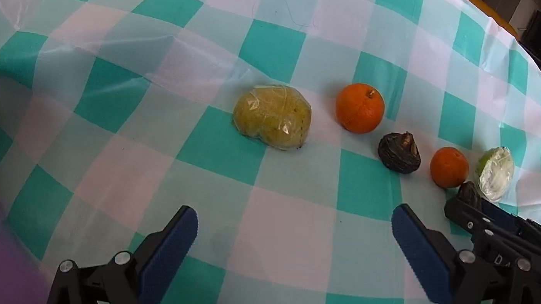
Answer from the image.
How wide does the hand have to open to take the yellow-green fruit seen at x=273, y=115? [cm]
About 5.7 cm across.
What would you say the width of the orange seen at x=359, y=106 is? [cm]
Approximately 4.3 cm.
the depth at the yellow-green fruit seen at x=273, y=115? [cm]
That's 16.6 cm.
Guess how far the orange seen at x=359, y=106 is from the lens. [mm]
The depth is 189 mm.
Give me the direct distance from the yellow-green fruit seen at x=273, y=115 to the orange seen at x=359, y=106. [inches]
Straight line: 2.8 in.
